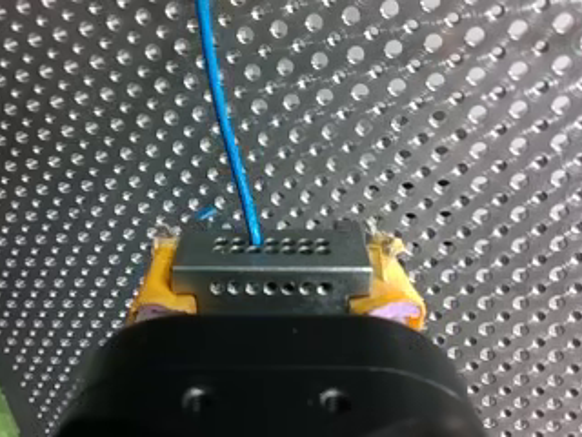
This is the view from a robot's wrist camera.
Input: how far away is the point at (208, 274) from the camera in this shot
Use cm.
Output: The camera is separated from the point at (208, 274) by 11.6 centimetres.
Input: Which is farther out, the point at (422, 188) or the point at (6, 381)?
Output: For the point at (422, 188) versus the point at (6, 381), the deeper object is the point at (6, 381).
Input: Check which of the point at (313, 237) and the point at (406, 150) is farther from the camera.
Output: Measured from the camera, the farther of the point at (313, 237) and the point at (406, 150) is the point at (406, 150).
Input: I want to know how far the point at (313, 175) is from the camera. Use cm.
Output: The point at (313, 175) is at a depth of 33.7 centimetres.
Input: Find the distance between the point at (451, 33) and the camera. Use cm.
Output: Looking through the camera, the point at (451, 33) is about 28.2 centimetres away.
